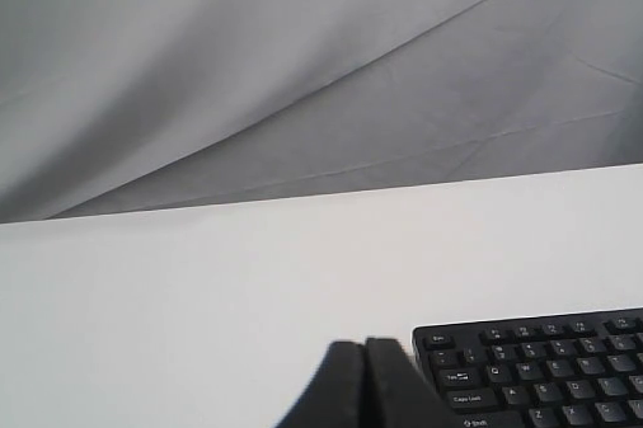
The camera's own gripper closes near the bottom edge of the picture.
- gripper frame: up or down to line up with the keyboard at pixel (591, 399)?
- To aim directly at the keyboard at pixel (591, 399), the end effector must shift, in its own frame, down.
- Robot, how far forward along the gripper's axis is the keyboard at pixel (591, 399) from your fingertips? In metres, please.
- Estimated 0.199 metres.
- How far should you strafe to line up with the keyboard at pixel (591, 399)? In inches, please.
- 5.1 inches to the right to line up with the keyboard at pixel (591, 399).
